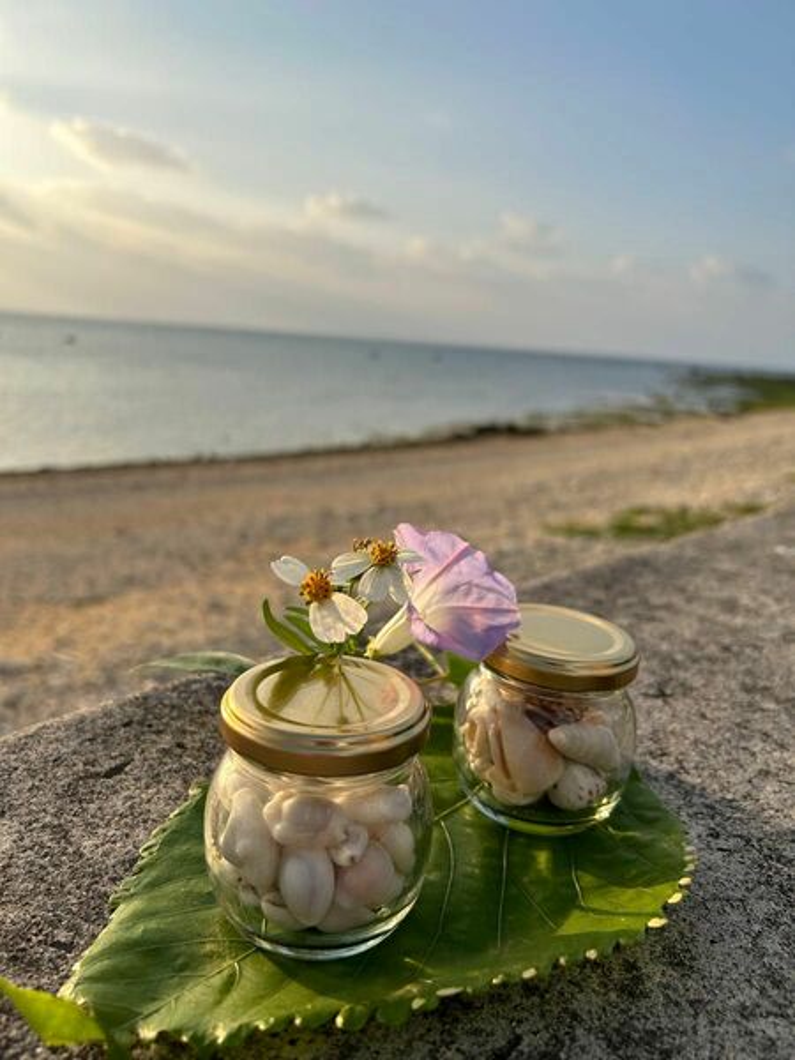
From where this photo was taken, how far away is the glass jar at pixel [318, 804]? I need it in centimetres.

27.0 cm

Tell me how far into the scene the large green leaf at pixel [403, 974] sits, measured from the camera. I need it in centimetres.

28.6 cm

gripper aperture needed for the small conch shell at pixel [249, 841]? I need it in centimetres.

1.1 cm

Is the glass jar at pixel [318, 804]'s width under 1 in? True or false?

False

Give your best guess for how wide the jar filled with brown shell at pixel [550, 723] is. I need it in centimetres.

4.8 cm

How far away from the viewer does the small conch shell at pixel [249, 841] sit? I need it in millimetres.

272 mm

